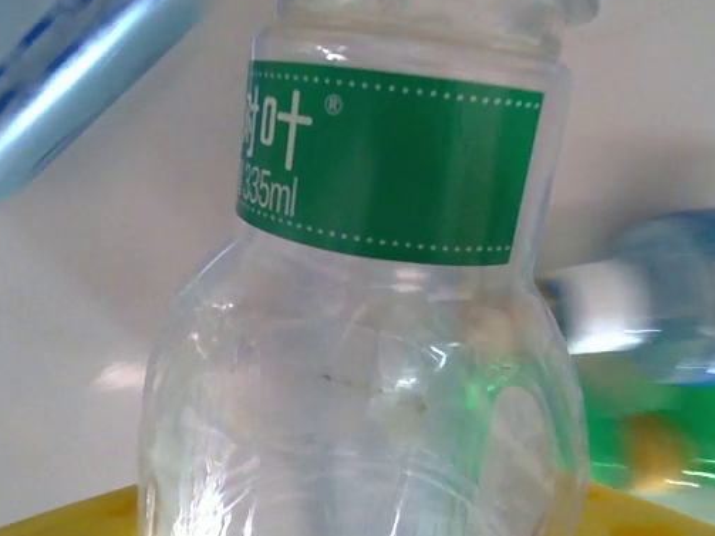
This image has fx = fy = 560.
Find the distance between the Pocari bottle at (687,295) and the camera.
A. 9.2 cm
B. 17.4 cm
B.

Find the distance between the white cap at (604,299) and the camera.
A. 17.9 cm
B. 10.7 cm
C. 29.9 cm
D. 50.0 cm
A.

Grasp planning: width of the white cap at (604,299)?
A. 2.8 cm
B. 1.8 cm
A.

